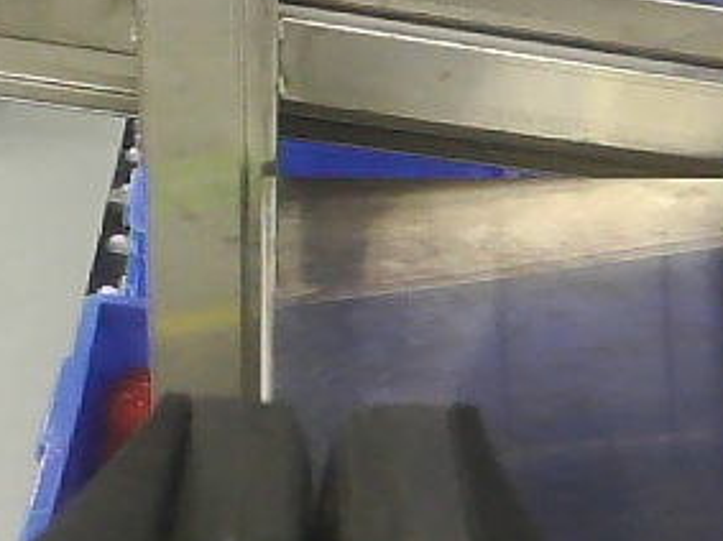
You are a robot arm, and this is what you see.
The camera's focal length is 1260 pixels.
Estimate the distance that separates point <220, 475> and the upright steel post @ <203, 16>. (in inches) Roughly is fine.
18in
